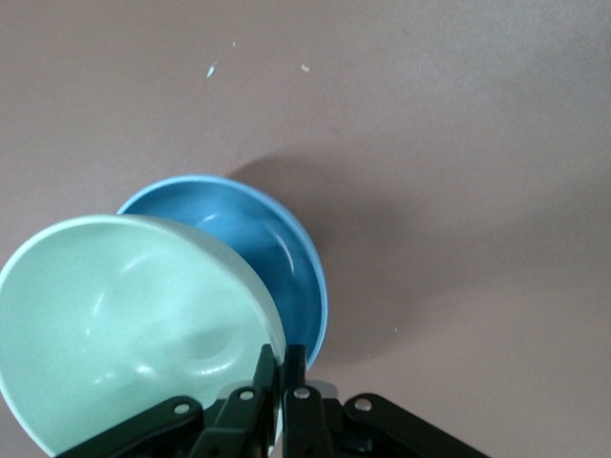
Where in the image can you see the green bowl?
(135,320)

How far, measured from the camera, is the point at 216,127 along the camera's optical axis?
22.2cm

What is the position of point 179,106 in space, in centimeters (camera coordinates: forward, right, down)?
(22.3, -7.8, -7.5)

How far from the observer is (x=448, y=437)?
9.5 cm

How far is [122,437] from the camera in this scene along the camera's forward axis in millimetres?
97

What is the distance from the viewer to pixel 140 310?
18.4 cm

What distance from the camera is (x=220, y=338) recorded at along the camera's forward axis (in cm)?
18.7

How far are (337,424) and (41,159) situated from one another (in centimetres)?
25.3

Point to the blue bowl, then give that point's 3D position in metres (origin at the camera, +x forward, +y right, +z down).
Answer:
(278, 259), at (0.213, -0.017, 0.016)

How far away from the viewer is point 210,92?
0.717ft

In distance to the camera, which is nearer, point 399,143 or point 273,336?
point 273,336

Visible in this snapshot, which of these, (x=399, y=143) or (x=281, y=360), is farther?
(x=399, y=143)

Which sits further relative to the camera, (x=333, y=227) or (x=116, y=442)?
(x=333, y=227)

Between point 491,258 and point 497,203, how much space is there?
32 mm

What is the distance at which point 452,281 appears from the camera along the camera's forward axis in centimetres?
21.9

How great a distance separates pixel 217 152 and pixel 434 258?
5.71 inches

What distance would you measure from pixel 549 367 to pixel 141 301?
0.234 meters

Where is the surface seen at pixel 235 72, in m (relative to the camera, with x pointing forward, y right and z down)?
(0.214, -0.042, -0.092)

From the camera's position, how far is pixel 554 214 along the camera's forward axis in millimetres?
200
